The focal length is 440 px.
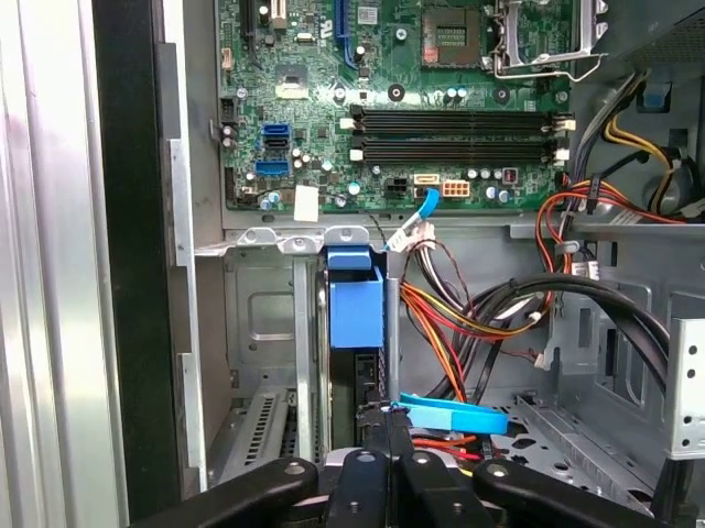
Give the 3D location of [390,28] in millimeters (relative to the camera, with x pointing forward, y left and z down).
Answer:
(299, -26, -167)

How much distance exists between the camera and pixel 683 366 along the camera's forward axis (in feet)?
0.588

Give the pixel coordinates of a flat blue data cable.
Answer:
[454,416]

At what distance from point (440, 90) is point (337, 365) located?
0.218 metres

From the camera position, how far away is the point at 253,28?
28.8cm

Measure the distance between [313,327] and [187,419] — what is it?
59mm

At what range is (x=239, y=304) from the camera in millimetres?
325

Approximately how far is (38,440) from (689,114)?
0.554m

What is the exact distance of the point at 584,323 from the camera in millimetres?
285

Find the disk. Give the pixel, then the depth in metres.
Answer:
(358,380), 0.180 metres

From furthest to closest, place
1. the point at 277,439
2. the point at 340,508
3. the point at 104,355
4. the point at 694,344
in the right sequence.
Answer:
1. the point at 104,355
2. the point at 277,439
3. the point at 694,344
4. the point at 340,508

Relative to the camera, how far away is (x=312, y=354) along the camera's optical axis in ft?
0.597

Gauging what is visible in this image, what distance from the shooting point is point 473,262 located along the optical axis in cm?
33.0

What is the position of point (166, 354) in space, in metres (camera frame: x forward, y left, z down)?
(0.153, 0.065, 0.030)

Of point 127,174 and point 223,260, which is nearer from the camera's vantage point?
point 127,174

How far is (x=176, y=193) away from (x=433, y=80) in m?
0.218

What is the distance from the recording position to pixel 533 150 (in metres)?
0.308

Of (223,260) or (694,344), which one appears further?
(223,260)

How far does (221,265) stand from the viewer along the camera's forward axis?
31.4 cm
